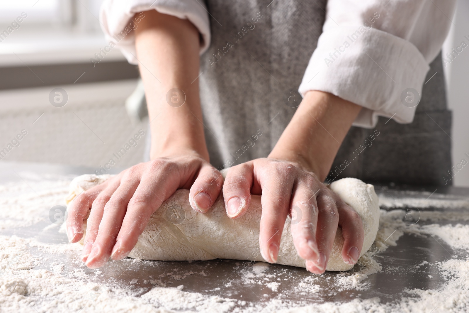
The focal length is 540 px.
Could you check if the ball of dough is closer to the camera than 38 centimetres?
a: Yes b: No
b
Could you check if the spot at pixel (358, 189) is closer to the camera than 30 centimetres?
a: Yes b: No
b
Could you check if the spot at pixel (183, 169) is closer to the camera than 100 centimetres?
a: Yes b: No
a
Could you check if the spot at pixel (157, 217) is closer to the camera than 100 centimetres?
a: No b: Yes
b
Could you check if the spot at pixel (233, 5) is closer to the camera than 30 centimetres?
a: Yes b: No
b
